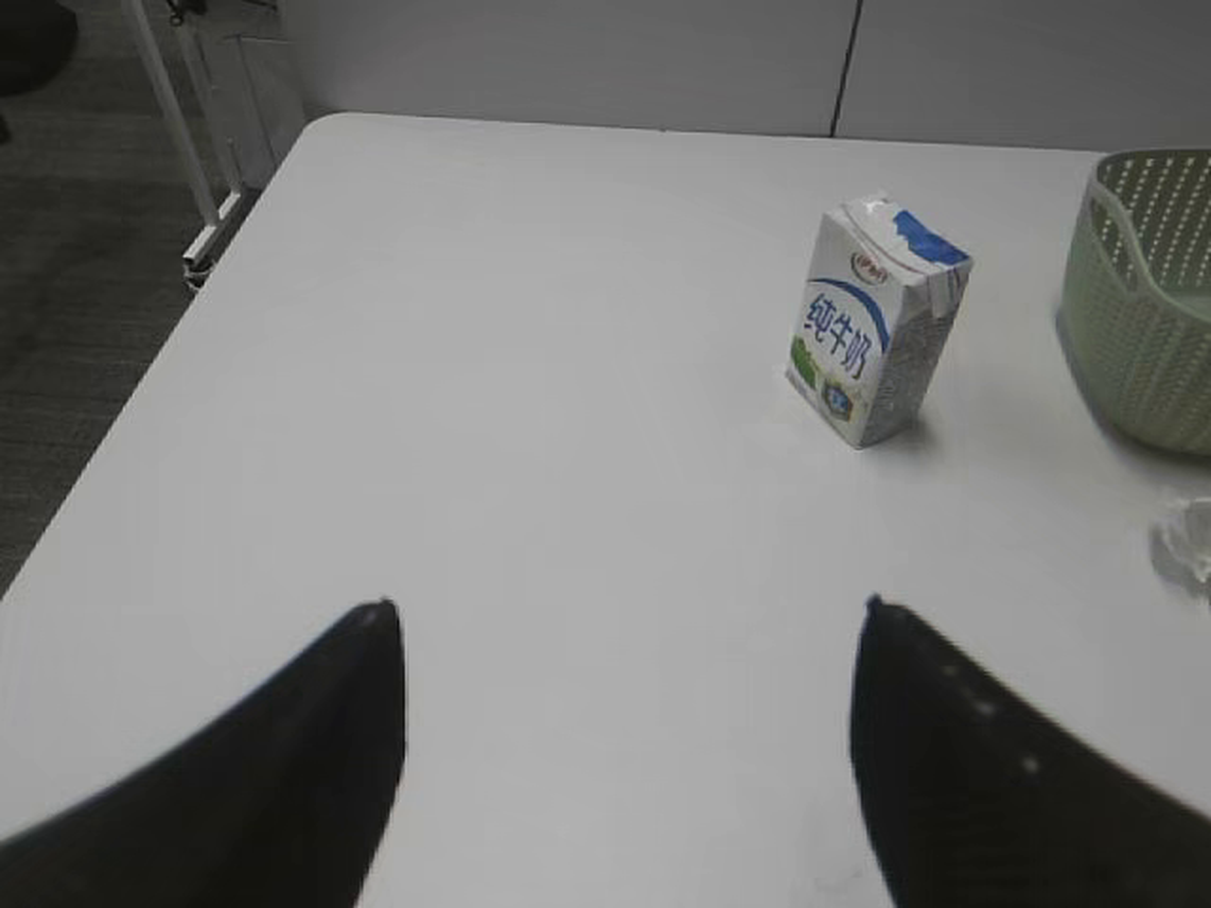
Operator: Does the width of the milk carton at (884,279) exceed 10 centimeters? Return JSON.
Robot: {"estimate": false}
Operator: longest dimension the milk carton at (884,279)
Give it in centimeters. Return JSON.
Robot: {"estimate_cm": 11.4}
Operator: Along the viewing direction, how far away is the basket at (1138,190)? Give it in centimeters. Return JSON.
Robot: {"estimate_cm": 52.1}
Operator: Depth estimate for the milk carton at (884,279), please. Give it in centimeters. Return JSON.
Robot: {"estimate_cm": 42.1}
